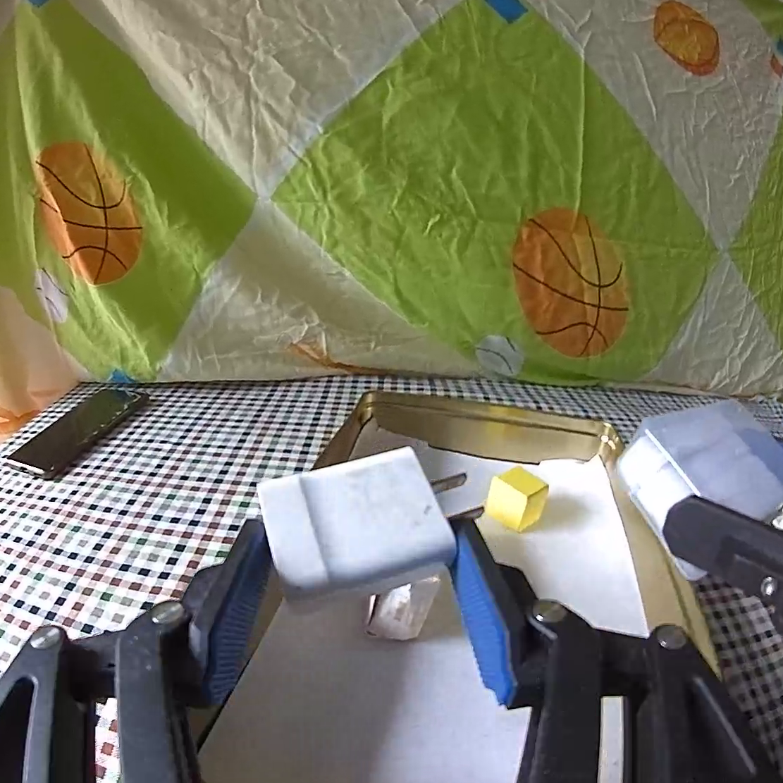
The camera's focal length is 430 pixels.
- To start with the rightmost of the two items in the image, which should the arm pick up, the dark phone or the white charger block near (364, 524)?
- The white charger block.
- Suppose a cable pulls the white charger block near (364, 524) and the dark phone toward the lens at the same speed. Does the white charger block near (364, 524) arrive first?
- Yes.
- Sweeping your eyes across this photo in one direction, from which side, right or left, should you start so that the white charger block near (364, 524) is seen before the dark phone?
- Right.
